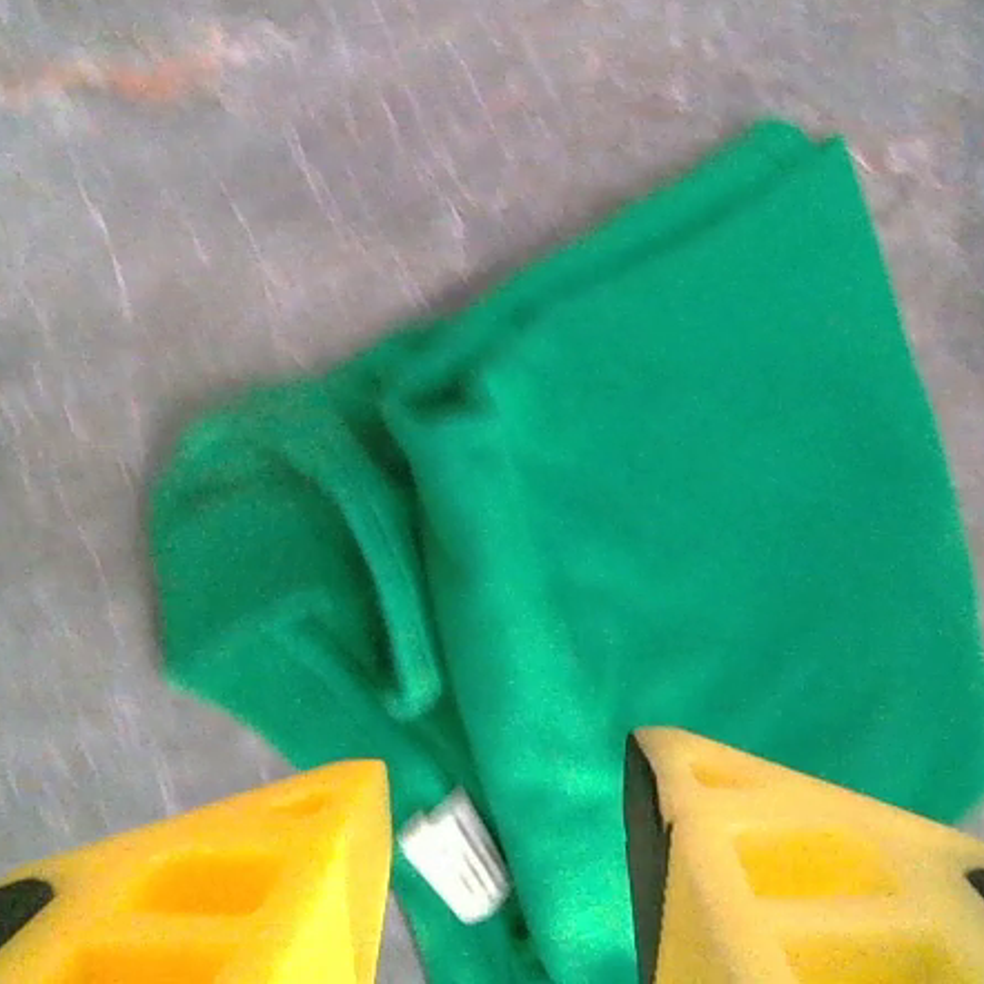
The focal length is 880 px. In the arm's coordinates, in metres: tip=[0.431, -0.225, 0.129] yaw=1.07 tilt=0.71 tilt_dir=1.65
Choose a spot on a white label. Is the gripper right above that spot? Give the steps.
White label: at (448, 844)
Spot straight below the gripper: (219, 592)
Offset right in the image ≈ 0.055 m
Offset up in the image ≈ -0.073 m
Image right, in the arm's axes = (cos(yaw), sin(yaw)) = (cos(1.07), sin(1.07)) = (0.480, 0.877)
Image up, in the arm's axes = (-sin(yaw), cos(yaw)) = (-0.877, 0.480)
Move = offset right * image right + offset up * image up = 0.055 * (0.480, 0.877) + (-0.073) * (-0.877, 0.480) = (0.090, 0.013) m
Target = tip + move = (0.431, -0.225) + (0.090, 0.013) = (0.521, -0.212) m
Length of the move = sqrt(0.090^2 + 0.013^2) = 0.091 m
Lined up (within 0.02 m)? 0.091 >= 0.02, so no
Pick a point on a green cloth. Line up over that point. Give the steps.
Green cloth: at (611, 499)
Spot straight below the gripper: (219, 592)
Offset right in the image ≈ 0.099 m
Offset up in the image ≈ 0.011 m
Image right, in the arm's axes = (cos(yaw), sin(yaw)) = (cos(1.07), sin(1.07)) = (0.480, 0.877)
Image up, in the arm's axes = (-sin(yaw), cos(yaw)) = (-0.877, 0.480)
Move = offset right * image right + offset up * image up = 0.099 * (0.480, 0.877) + 0.011 * (-0.877, 0.480) = (0.038, 0.092) m
Target = tip + move = (0.431, -0.225) + (0.038, 0.092) = (0.469, -0.133) m
Length of the move = sqrt(0.038^2 + 0.092^2) = 0.100 m
Lined up before the move (within 0.02 m)? 0.100 >= 0.02, so no
